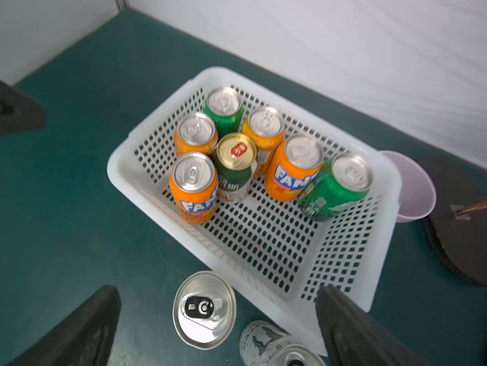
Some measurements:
How far laterally do the gripper fingers have to travel to be aligned with the white perforated basket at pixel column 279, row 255?
[A] left 106mm [B] right 106mm
B
lateral delta fingertips to the white Monster can at pixel column 270, row 350
[A] right 47mm [B] left 47mm
A
Would moving the gripper 110mm in its pointing direction leave it still before the white perforated basket?
[A] No [B] Yes
B
Vertically, in the tool's frame, how far is it from the tool tip's line to the white Monster can at pixel column 270, row 350?
[A] up 109mm [B] down 109mm
B
